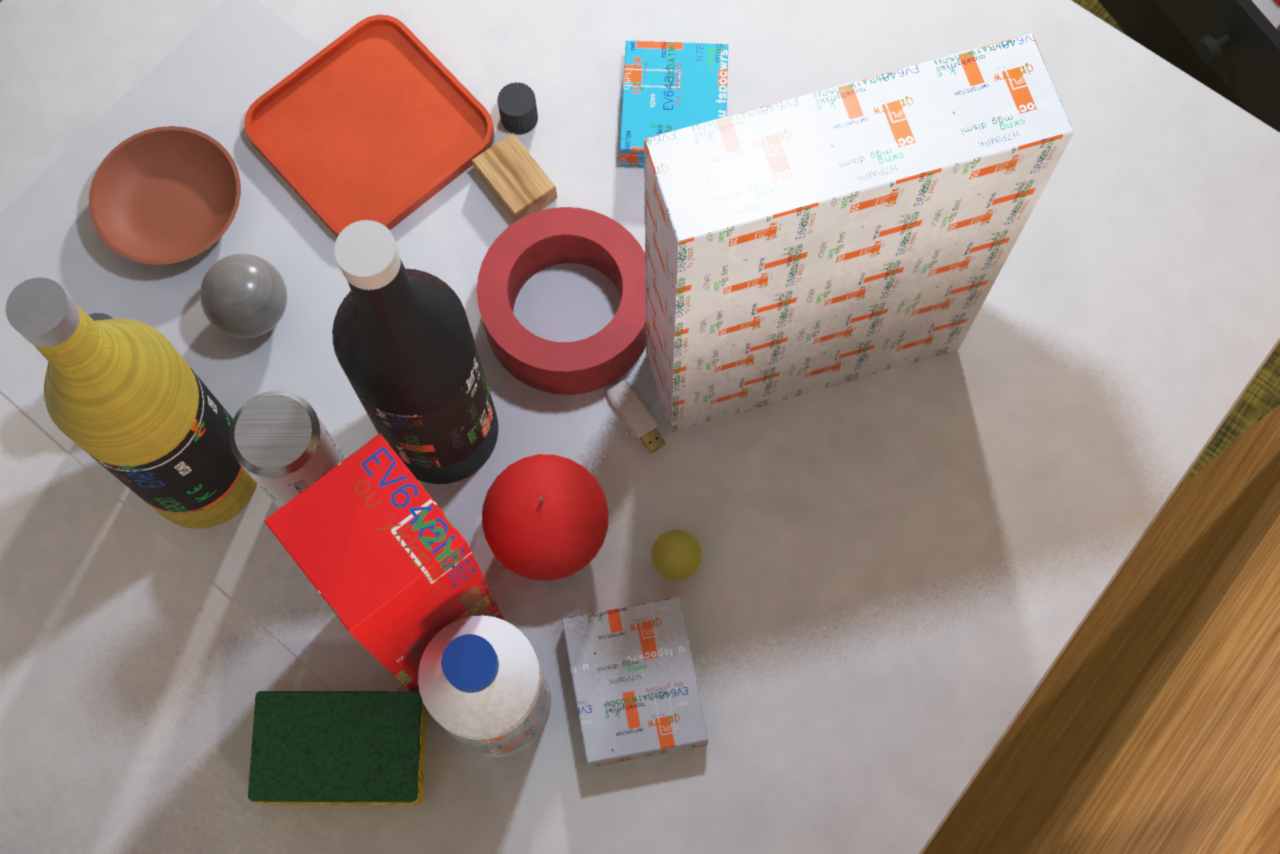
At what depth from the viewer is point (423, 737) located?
3.289 feet

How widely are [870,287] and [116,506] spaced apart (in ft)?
1.69

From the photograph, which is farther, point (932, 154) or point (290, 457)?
point (290, 457)

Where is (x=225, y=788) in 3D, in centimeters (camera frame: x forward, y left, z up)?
(100.7, 26.0, -22.6)

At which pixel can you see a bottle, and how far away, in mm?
(485,686), 868 mm

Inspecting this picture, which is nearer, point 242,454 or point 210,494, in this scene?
point 242,454

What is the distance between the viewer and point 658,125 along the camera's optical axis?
1.11m

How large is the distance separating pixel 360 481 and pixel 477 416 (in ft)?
0.56

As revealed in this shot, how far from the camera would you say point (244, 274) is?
41.28 inches

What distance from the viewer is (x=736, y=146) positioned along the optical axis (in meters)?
0.79

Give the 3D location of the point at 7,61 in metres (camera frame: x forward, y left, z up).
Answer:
(1.160, 0.457, 0.264)

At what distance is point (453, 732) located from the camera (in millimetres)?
907

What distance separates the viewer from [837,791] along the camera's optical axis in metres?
1.00

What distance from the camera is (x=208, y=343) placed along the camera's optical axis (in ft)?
3.59

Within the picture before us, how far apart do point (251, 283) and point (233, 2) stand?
253 mm

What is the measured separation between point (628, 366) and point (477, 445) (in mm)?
122

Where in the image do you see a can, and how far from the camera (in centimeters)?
(282, 444), 93.2 centimeters

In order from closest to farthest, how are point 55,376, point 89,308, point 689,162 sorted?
point 689,162 → point 55,376 → point 89,308

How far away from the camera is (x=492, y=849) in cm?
99.5
